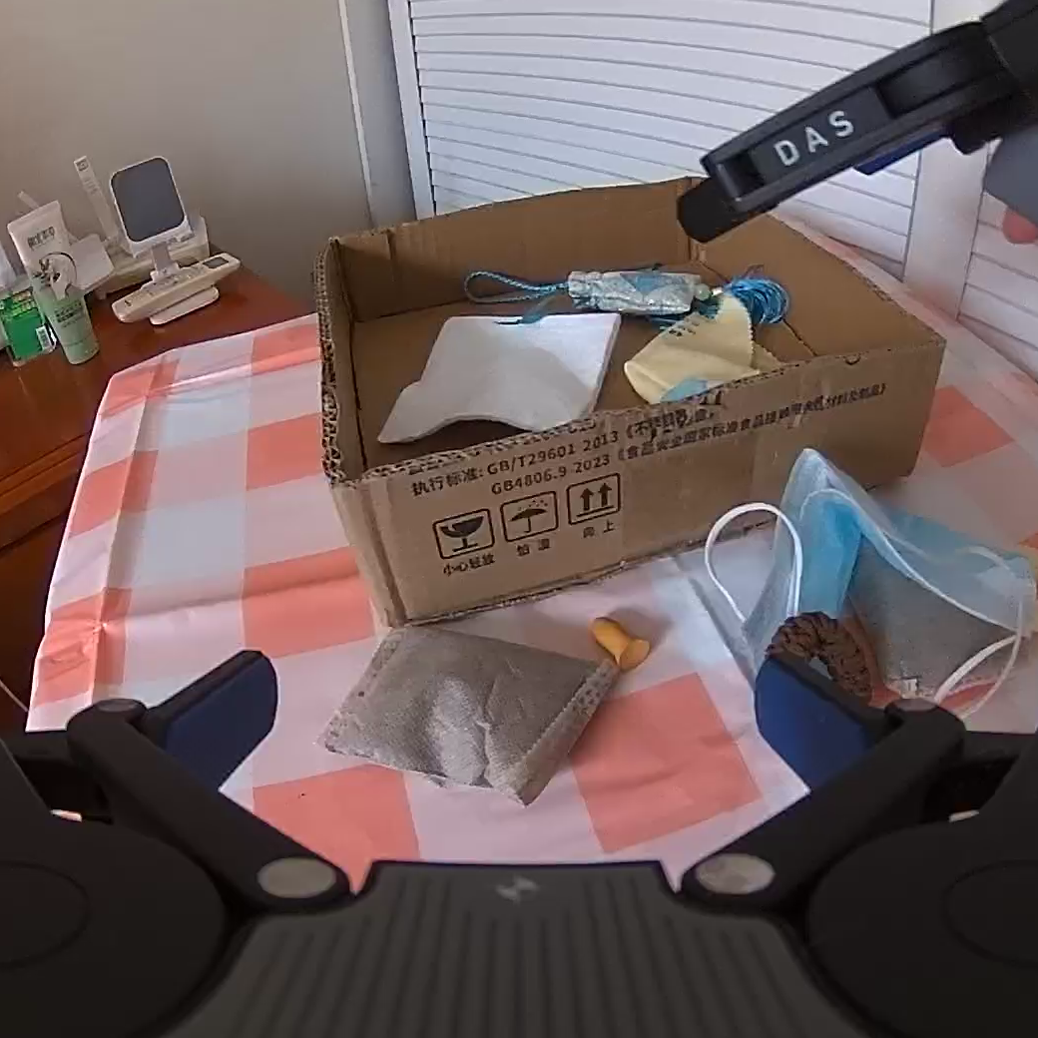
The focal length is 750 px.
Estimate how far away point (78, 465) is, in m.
0.519
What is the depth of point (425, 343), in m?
0.431
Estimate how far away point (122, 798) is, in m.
0.074
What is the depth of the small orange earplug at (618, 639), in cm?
27.8
